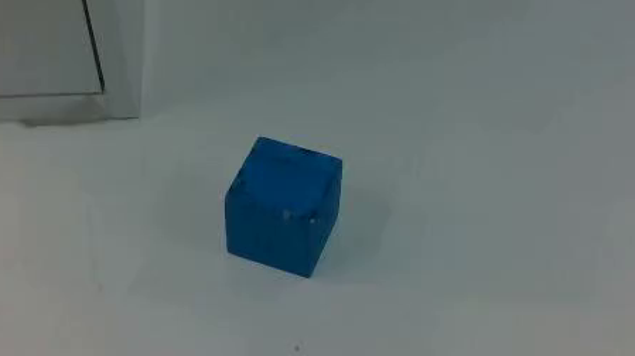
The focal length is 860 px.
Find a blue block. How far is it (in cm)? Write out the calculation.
Position in the image: (283, 206)
Endpoints: (263, 263), (300, 147)
Size in pixels = sqrt((300 - 263)**2 + (263 - 147)**2) = 122 px
Physical size ~ 6.7 cm
Depth = focal length * physical size / size in pixels = 860 * 6.7 / 122 = 47.2 cm
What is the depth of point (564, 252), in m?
0.492
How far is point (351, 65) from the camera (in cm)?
59.5
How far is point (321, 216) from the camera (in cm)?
45.6
